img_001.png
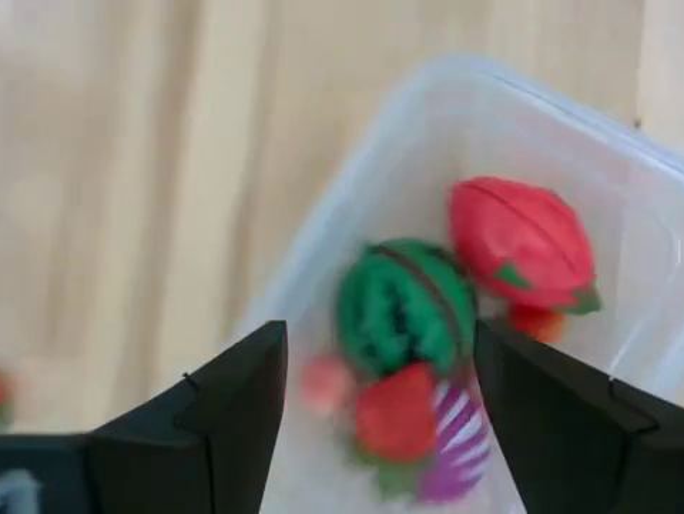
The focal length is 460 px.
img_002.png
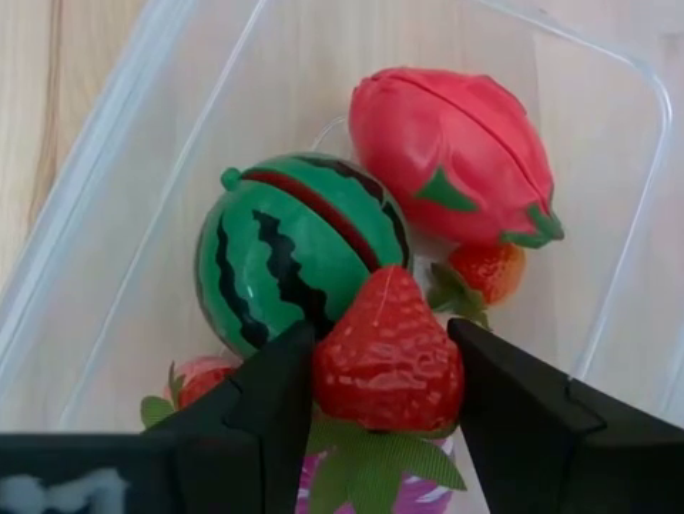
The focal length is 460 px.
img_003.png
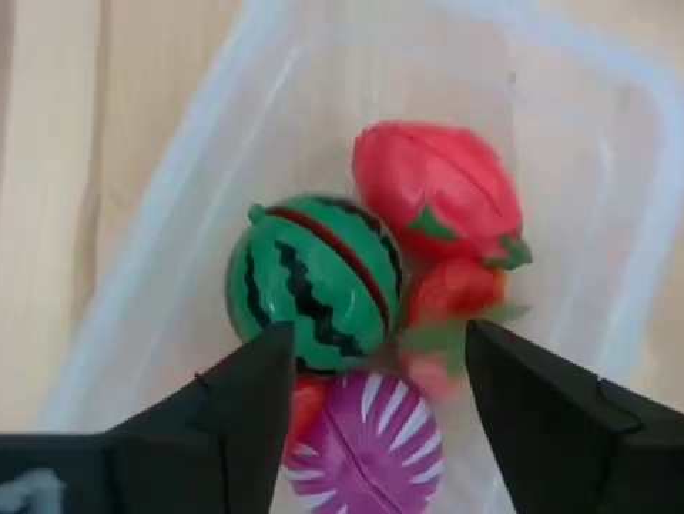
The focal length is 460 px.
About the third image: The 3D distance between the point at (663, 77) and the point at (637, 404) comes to 20.7 cm.
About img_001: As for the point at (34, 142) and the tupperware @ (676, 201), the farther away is the point at (34, 142).
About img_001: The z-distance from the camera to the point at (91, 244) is 27.2 cm.
